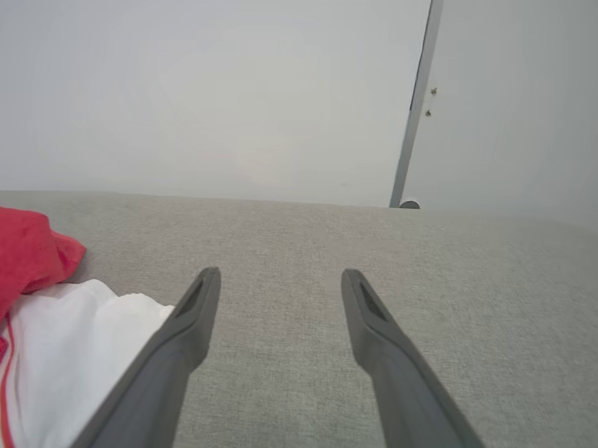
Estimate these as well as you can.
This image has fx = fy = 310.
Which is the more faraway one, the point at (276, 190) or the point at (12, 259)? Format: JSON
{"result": "point at (276, 190)"}
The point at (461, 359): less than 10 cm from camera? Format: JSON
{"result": false}
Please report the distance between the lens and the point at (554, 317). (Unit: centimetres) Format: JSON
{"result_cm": 24.2}
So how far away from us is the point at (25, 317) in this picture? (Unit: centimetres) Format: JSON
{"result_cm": 18.9}
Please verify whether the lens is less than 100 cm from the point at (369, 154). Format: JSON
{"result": true}
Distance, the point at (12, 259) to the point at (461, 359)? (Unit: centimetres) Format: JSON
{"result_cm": 31.2}
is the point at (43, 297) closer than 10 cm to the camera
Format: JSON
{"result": false}
